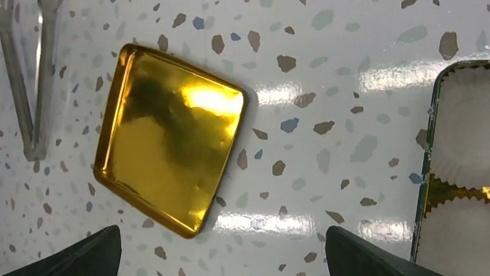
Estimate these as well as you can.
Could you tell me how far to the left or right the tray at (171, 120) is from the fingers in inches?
2.4 inches left
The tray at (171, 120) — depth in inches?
15.7 inches
